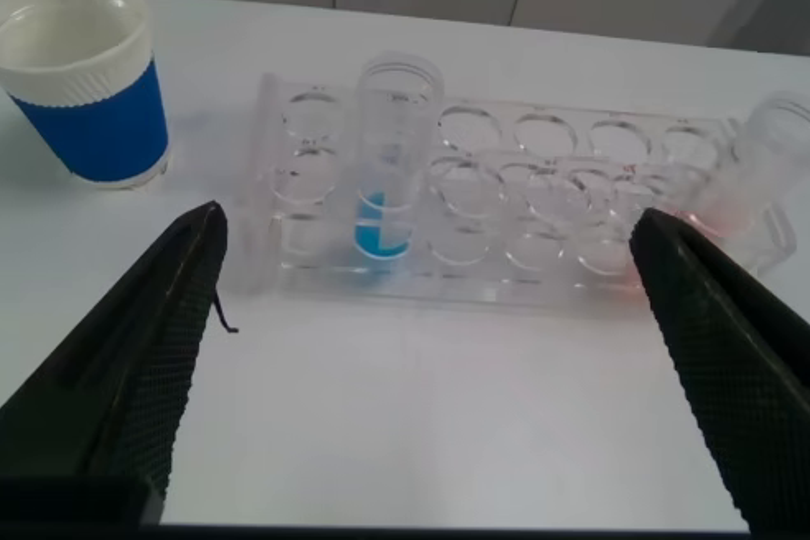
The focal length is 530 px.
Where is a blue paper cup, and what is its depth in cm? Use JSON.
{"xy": [71, 69], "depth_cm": 22.4}
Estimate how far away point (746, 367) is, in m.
0.08
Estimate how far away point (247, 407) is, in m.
0.24
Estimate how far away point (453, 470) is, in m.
0.23
